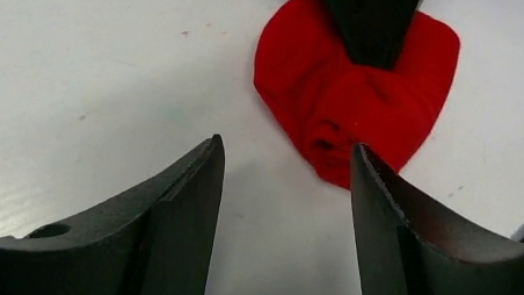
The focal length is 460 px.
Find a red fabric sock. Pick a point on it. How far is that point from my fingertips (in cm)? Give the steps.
Where the fingertips would meet: pixel (286, 151), depth ≈ 14.9 cm
Red fabric sock: pixel (330, 102), depth ≈ 18.8 cm
Ahead = object depth - fingertip depth = 18.8 - 14.9 = 3.9 cm
Right of the fingertips ≈ 1.7 cm
Down from the fingertips ≈ -1.5 cm
Distance = sqrt(ahead^2 + right^2 + down^2) = sqrt(3.9^2 + 1.7^2 + (-1.5)^2) = 4.5 cm
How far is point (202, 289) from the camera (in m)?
0.120
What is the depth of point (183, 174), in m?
0.109
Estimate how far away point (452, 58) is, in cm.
21.0
